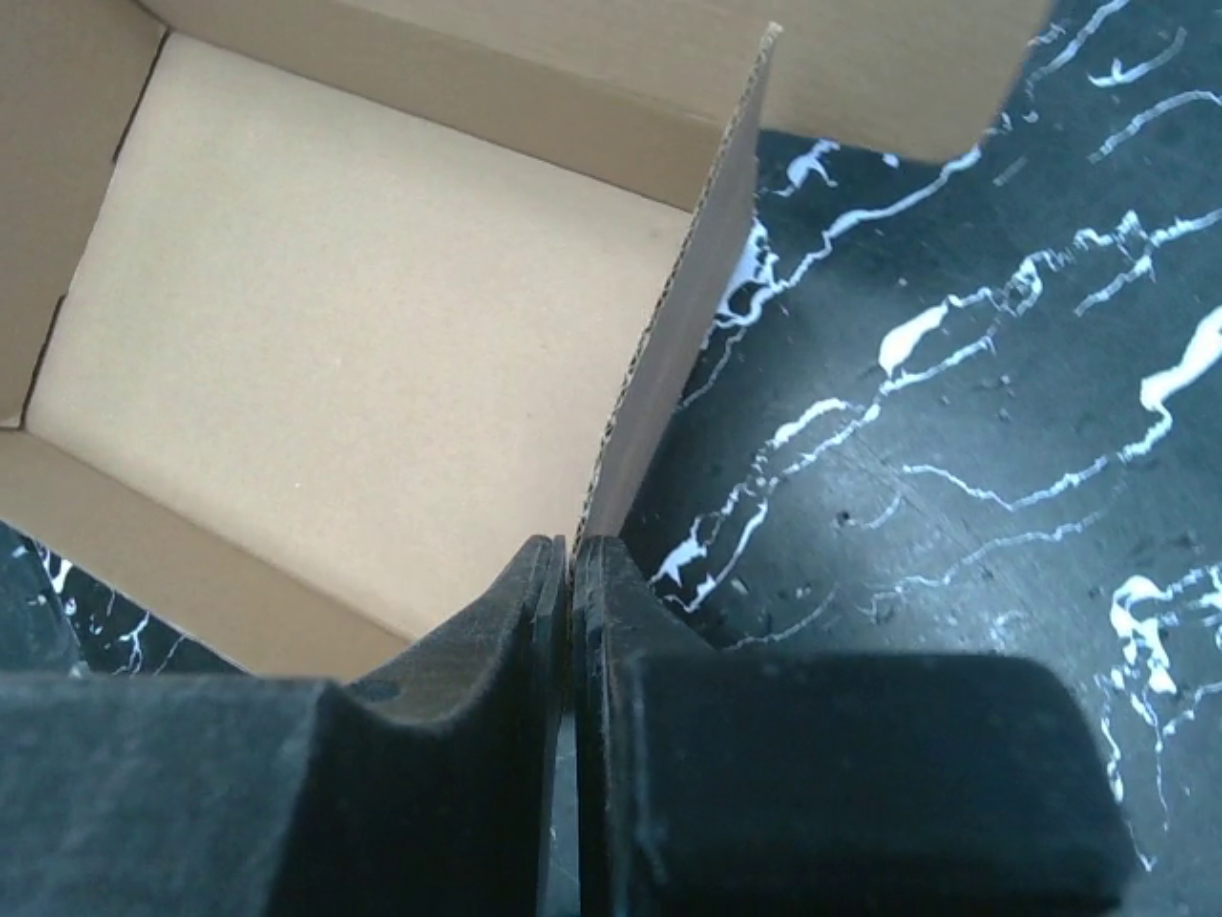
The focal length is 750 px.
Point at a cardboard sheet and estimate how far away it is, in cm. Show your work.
Location: (350, 325)
Edge pixels: (265, 559), (427, 124)
Apparent span = √((427 - 265)² + (559 - 124)²) = 464 px
True span ≈ 17.7 cm
Distance = focal length × true span / apparent span = 750 × 17.7 / 464 = 28.6 cm
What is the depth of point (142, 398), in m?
0.31
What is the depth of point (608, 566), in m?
0.12
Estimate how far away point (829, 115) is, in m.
0.17
